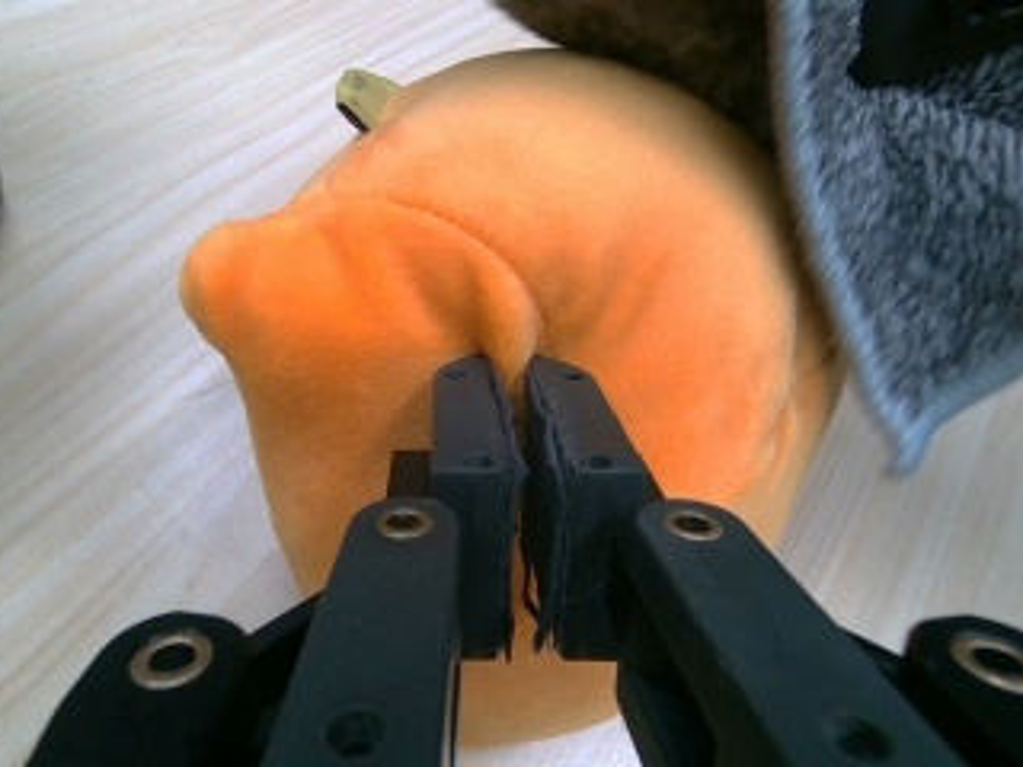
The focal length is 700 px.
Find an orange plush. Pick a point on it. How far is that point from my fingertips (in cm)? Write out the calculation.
Where the fingertips would meet: at (510, 430), depth ≈ 11.4 cm
Orange plush: at (548, 215), depth ≈ 12.0 cm
Ahead = object depth − fingertip depth = 12.0 − 11.4 = 0.6 cm
Right of the fingertips ≈ 0.7 cm
Down from the fingertips ≈ -3.7 cm
Straight-line distance = √(ahead² + right² + down²) = √(0.6² + 0.7² + (-3.7)²) = 3.8 cm
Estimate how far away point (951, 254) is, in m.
0.116
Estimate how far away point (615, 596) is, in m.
0.078
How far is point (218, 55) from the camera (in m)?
0.277
